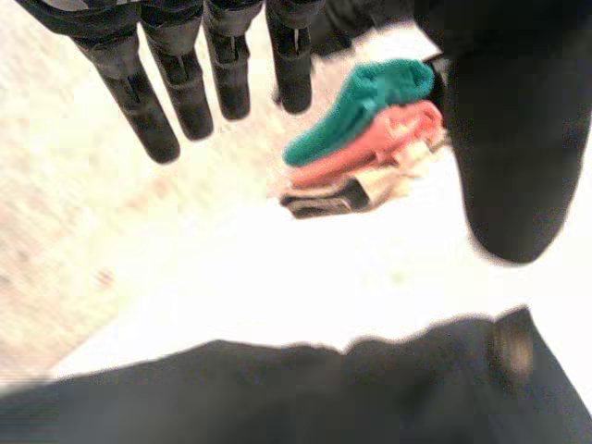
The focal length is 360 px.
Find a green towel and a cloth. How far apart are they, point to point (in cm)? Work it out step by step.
Green towel: pixel (375, 87), depth ≈ 48.0 cm
Cloth: pixel (400, 125), depth ≈ 52.0 cm
Offset in the image plane ≈ 5.9 cm
Depth offset = 52.0 - 48.0 = 4.0 cm
Straight-line distance = sqrt(offset in the image plane^2 + depth offset^2) = sqrt(5.9^2 + 4.0^2) = 7.1 cm
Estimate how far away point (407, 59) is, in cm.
52.8
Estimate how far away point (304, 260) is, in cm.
46.9
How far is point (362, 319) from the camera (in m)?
0.30
